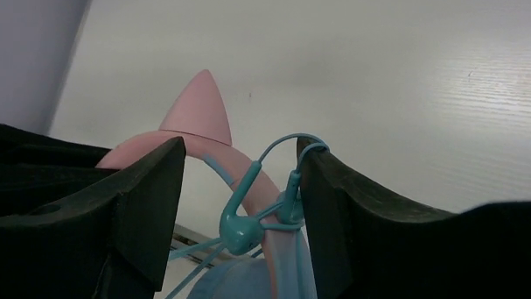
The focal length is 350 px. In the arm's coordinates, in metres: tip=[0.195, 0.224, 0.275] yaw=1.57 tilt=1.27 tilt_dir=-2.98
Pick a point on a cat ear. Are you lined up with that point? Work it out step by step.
Cat ear: at (197, 114)
Where the gripper would land if it went straight down: (367, 191)
Gap right in the picture ≈ -0.039 m
Gap up in the picture ≈ 0.026 m
Picture right, in the arm's axes = (cos(yaw), sin(yaw)) = (cos(1.57), sin(1.57)) = (0.001, 1.000)
Picture up, in the arm's axes = (-sin(yaw), cos(yaw)) = (-1.000, 0.001)
Move = gap right × picture right + gap up × picture up = -0.039 × (0.001, 1.000) + 0.026 × (-1.000, 0.001) = (-0.026, -0.039) m
Target = tip + move = (0.195, 0.224) + (-0.026, -0.039) = (0.169, 0.185) m
Length of the move = √((-0.026)² + (-0.039)²) = 0.047 m
Lined up (within 0.02 m)? 0.047 ≥ 0.02, so no
